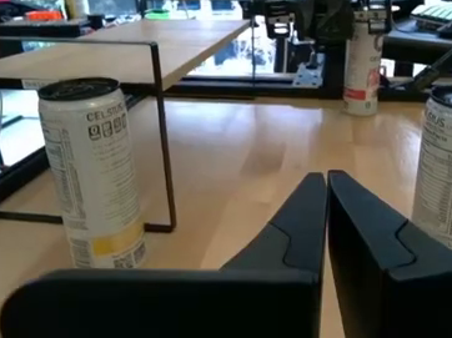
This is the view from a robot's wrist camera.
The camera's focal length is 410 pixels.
Input: Which way is the lid seen at x=80, y=89 from the gripper, left or right?
(A) right (B) left
Output: B
Input: How far forward of the tool tip is the lid seen at x=80, y=89, along the tool axis?
(A) 0.11 m (B) 0.29 m (C) 0.18 m (D) 0.07 m
Output: C
